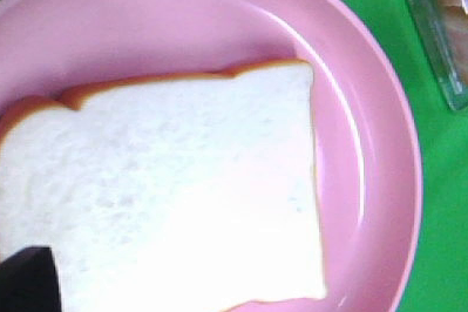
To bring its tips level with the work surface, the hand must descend 133mm.
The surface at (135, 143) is 26mm above the work surface.
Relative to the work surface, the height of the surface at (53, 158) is 24mm.
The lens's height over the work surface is 238mm.
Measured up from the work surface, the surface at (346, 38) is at 25mm.
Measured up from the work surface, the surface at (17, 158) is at 23mm.
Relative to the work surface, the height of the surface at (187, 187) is 28mm.
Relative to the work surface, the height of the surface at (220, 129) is 29mm.
